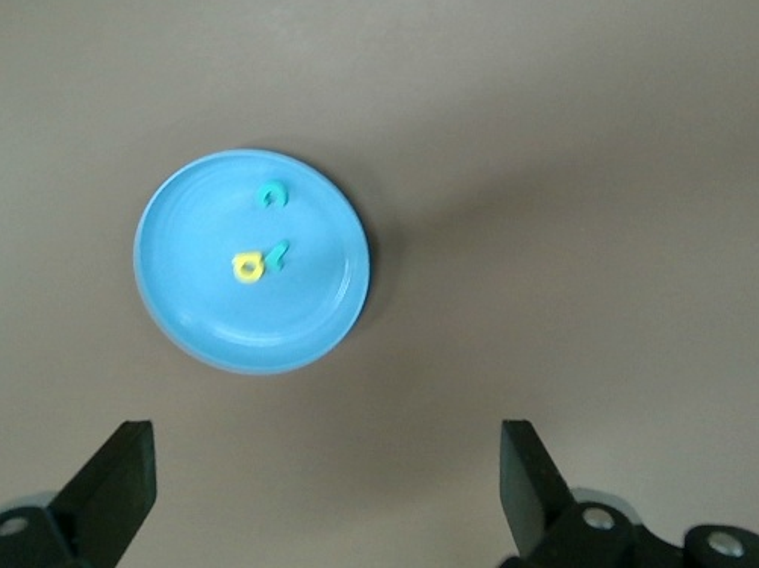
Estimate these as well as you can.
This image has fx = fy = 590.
lateral correction for the blue plate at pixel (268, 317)	left
TCP to the blue plate along tool axis	0.352 m
